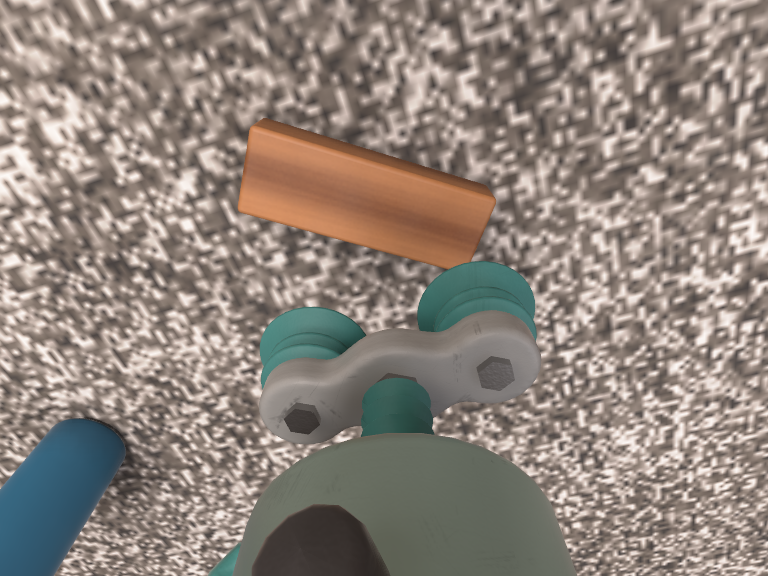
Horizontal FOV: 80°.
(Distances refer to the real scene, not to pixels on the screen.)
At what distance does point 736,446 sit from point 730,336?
4.85 inches

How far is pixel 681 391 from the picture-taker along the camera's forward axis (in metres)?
0.36

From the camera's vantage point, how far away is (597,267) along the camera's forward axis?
1.023 feet

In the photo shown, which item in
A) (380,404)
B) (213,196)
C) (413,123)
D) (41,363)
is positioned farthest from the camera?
(41,363)

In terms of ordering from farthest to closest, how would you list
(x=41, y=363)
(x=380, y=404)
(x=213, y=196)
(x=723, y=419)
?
1. (x=723, y=419)
2. (x=41, y=363)
3. (x=213, y=196)
4. (x=380, y=404)

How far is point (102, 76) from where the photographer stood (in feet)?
0.83

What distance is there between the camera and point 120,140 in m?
0.27

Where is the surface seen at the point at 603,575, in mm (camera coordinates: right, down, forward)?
(231, 303, 486)

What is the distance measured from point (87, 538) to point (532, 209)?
0.51 meters

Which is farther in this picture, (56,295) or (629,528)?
(629,528)

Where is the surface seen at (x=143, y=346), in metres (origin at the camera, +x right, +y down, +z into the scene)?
(-0.178, 0.043, 0.342)

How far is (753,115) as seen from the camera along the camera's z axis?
0.27m

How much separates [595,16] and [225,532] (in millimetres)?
507

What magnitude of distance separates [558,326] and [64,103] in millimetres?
343

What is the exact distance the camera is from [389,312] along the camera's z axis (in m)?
0.33

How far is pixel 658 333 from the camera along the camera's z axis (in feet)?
1.11

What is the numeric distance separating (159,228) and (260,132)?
0.11 meters

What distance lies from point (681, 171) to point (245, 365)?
322 mm

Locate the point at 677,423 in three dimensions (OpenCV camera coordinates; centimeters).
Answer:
(24.3, 11.2, 38.1)

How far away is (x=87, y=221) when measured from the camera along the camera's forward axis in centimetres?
29.5

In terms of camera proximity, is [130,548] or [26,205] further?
[130,548]

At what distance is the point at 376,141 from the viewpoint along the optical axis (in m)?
0.27
